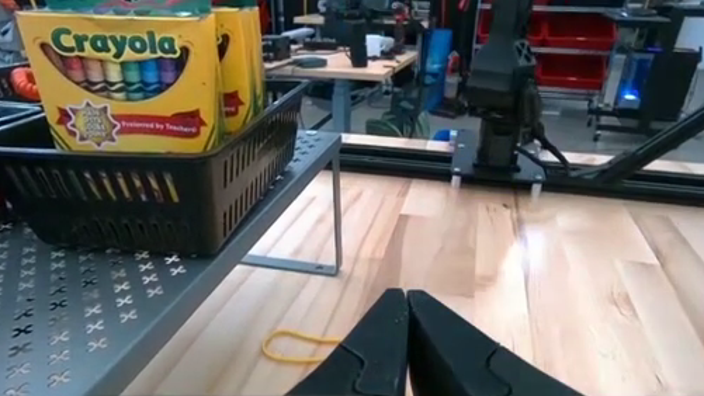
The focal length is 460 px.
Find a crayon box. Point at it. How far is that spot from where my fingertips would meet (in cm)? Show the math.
Where the fingertips would meet: pixel (408, 314), depth ≈ 11.0 cm
Crayon box: pixel (124, 68), depth ≈ 18.9 cm
Forward = object depth − fingertip depth = 18.9 − 11.0 = 7.9 cm
Right of the fingertips ≈ -11.1 cm
Down from the fingertips ≈ -8.9 cm
Straight-line distance = √(forward² + right² + down²) = √(7.9² + (-11.1)² + (-8.9)²) = 16.3 cm
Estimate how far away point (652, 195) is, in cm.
58.8
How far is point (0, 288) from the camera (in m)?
0.184
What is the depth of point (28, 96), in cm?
31.5
